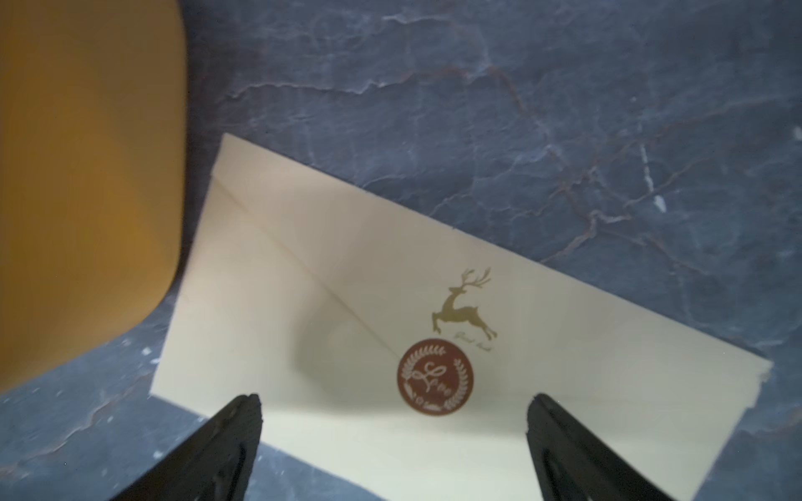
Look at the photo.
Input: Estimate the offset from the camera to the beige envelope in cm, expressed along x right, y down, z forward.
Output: [-2.8, 1.1, 11.3]
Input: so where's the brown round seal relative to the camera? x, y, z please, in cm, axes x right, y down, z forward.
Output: [1.7, 4.6, 11.3]
